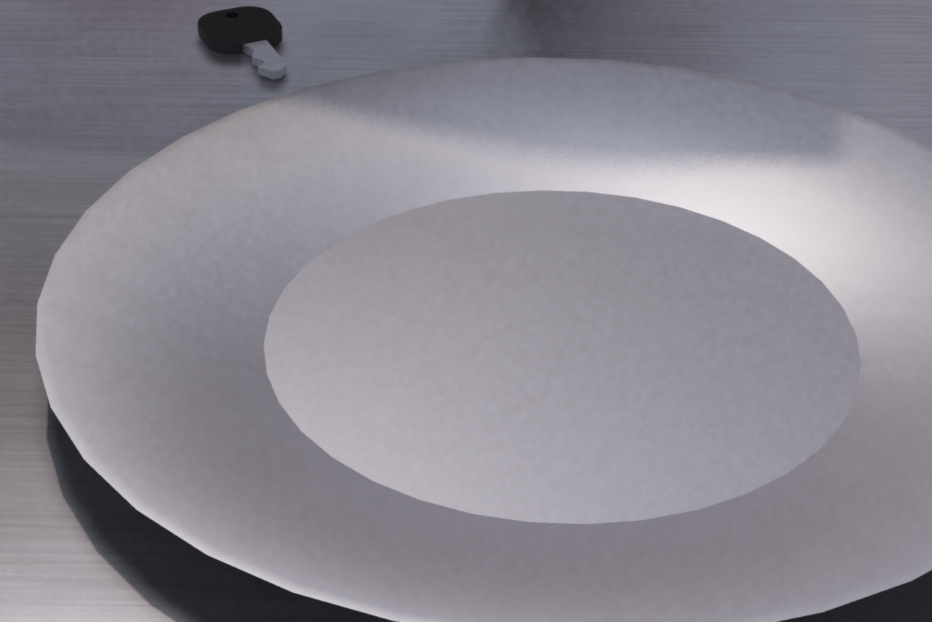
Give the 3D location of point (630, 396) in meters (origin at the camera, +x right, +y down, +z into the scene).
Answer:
(0.038, 0.020, 0.551)

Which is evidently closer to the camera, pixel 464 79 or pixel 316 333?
pixel 316 333

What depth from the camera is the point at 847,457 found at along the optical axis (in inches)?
20.78

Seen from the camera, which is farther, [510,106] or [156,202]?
[510,106]

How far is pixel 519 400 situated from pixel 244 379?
64mm

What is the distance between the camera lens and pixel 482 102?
25.64 inches

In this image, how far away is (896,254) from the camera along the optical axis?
0.593 metres

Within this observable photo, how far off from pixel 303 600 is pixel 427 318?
0.104m

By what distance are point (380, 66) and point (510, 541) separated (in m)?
0.233

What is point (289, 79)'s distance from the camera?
69.0 centimetres

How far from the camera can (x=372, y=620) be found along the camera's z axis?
0.491m

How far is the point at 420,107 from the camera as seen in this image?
2.127ft

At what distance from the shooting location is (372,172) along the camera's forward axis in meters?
0.627

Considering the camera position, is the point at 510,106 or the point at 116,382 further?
the point at 510,106

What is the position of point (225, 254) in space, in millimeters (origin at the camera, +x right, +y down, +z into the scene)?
(-59, -14, 591)

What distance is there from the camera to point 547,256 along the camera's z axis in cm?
60.2

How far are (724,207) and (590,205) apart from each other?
0.035 m
